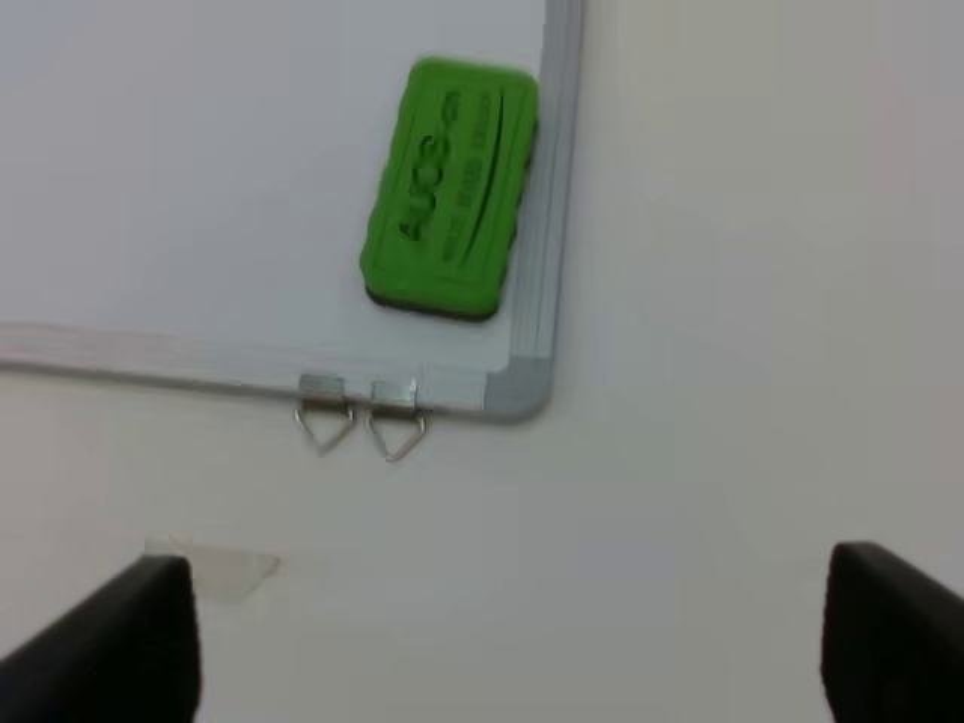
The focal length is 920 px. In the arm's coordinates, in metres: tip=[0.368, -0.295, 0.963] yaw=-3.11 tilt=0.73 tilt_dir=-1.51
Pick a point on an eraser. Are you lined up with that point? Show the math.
Eraser: pixel (449, 187)
Going straight down, the gripper lands at: (485, 651)
Error right in the picture ≈ -0.014 m
Error up in the picture ≈ 0.185 m
Picture right, in the arm's axes = (cos(yaw), sin(yaw)) = (cos(-3.11), sin(-3.11)) = (-1.000, -0.032)
Picture up, in the arm's axes = (-sin(yaw), cos(yaw)) = (0.032, -1.000)
Move = error right · picture right + error up · picture up = -0.014 · (-1.000, -0.032) + 0.185 · (0.032, -1.000) = (0.020, -0.185) m
Target = tip + move = (0.368, -0.295) + (0.020, -0.185) = (0.388, -0.480) m
Distance to move = √(0.020² + (-0.185)²) = 0.186 m
Lined up (within 0.02 m)? 0.186 ≥ 0.02, so no
